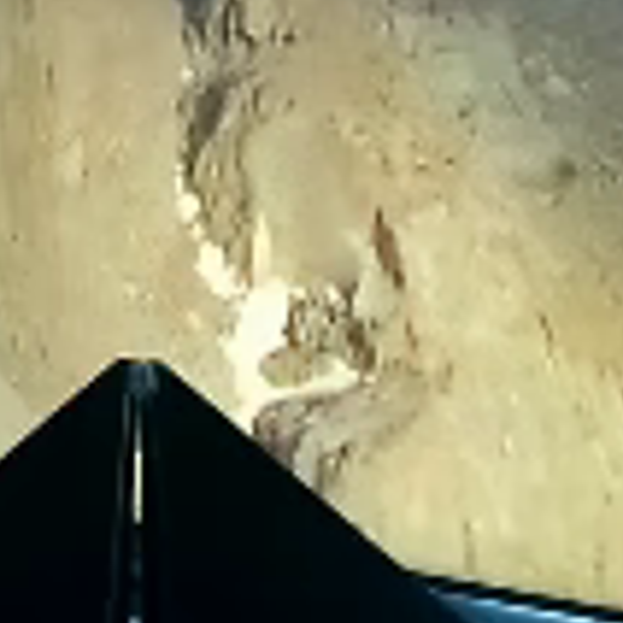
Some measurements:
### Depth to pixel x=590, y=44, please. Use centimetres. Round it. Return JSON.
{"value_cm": 38}

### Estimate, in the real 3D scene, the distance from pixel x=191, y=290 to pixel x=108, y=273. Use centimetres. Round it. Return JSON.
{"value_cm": 3}

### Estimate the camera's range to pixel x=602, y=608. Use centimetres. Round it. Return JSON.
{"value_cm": 39}

